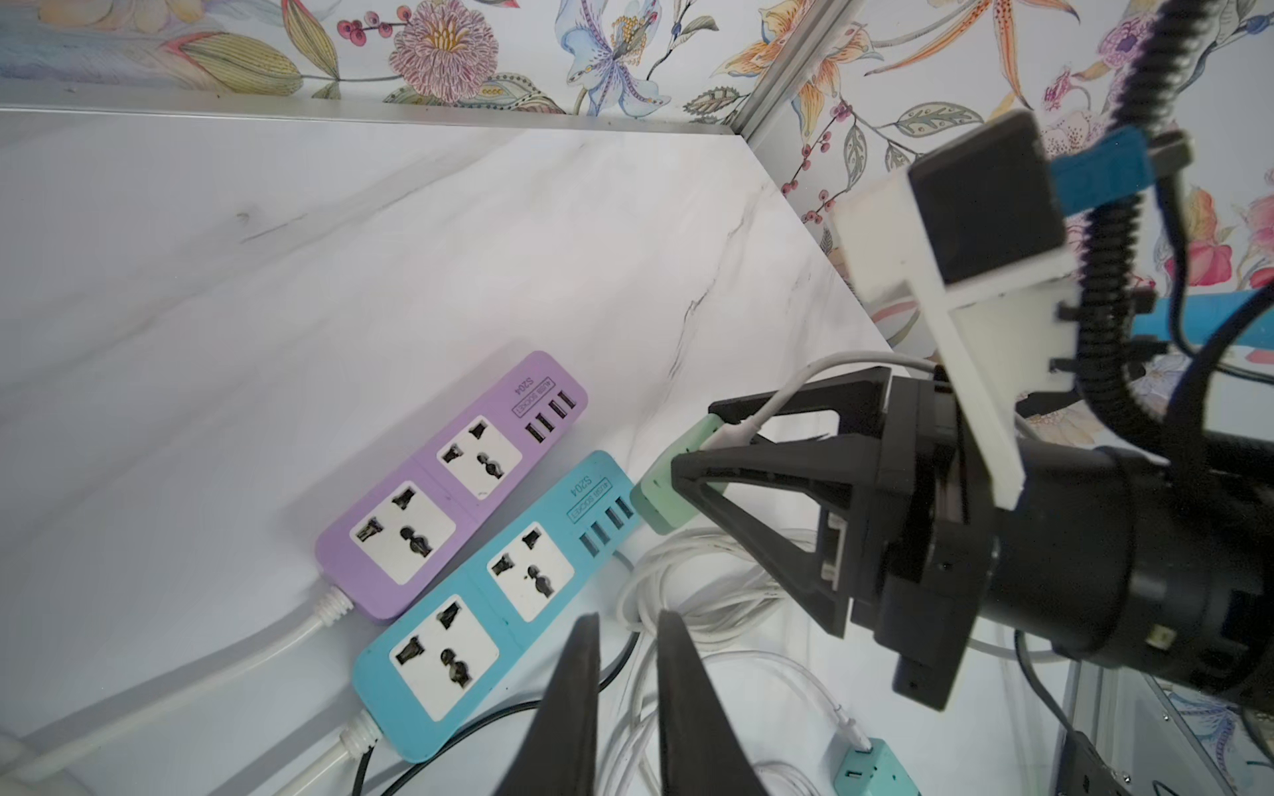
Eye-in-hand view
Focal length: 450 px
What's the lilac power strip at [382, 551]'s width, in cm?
4.7 centimeters

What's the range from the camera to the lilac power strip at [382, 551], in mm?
200 millimeters

